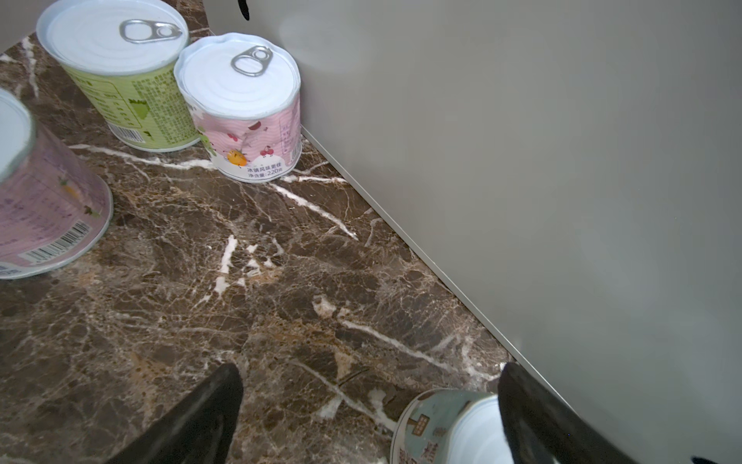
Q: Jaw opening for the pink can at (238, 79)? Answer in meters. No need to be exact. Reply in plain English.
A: Roughly 0.07 metres.
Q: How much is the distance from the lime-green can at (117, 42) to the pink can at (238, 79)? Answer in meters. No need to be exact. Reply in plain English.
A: Straight line: 0.07 metres.
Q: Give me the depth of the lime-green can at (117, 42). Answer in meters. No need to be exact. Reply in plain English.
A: About 0.16 metres.
